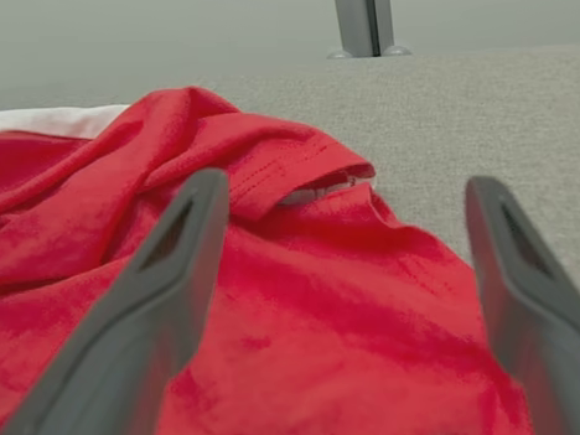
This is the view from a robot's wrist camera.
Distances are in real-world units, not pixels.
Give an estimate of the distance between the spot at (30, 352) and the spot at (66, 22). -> 63.5cm
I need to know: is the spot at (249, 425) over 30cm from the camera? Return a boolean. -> false
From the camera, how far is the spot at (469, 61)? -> 37.8cm
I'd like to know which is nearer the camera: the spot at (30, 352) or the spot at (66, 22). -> the spot at (30, 352)
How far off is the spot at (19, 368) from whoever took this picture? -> 22.3cm
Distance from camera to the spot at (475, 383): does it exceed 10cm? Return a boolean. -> true
